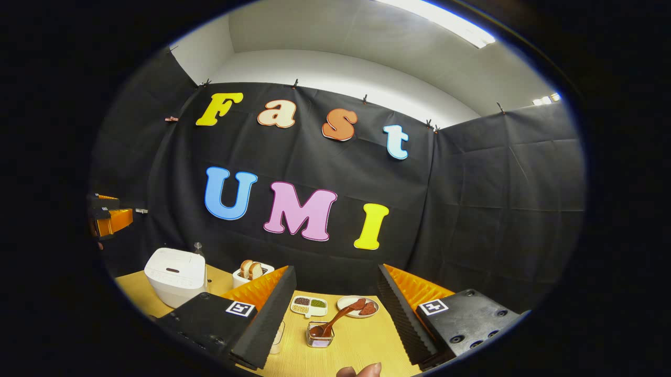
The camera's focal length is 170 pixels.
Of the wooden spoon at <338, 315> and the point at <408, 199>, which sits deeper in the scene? My answer is the point at <408, 199>.
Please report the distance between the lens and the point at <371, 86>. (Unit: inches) Roughly 49 inches from the viewpoint.
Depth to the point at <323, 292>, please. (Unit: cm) Its depth is about 81 centimetres.
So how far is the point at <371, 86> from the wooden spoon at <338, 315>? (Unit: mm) approx 1781 millimetres
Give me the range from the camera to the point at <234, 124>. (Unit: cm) Roughly 79 centimetres.
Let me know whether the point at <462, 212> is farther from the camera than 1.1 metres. No.
